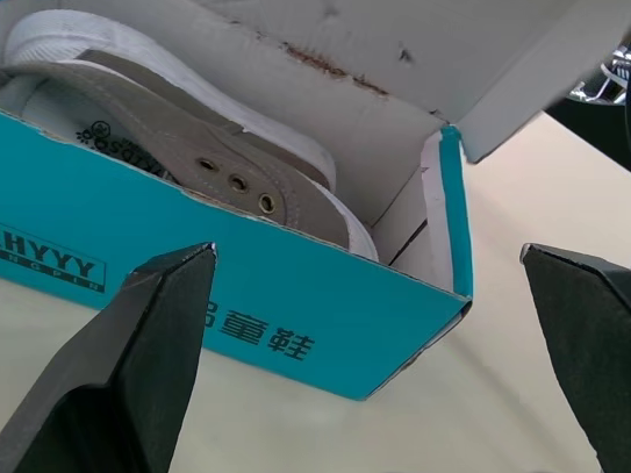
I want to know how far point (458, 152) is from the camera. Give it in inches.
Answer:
About 8.9 in from the camera.
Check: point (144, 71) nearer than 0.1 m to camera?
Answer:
no
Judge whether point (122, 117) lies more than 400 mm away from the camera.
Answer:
no
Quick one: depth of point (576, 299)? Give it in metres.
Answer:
0.082 m, roughly.
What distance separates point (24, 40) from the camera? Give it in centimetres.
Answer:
Approximately 18.8 cm.
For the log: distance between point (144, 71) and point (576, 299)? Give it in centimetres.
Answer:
Approximately 18.9 cm.
